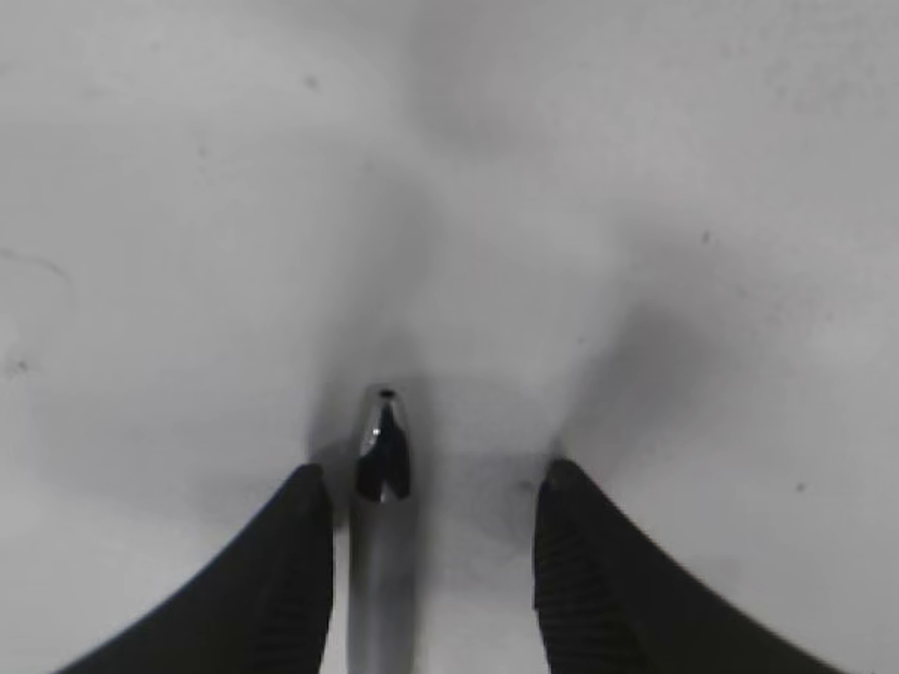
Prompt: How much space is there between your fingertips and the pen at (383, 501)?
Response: About 1.1 centimetres straight-line.

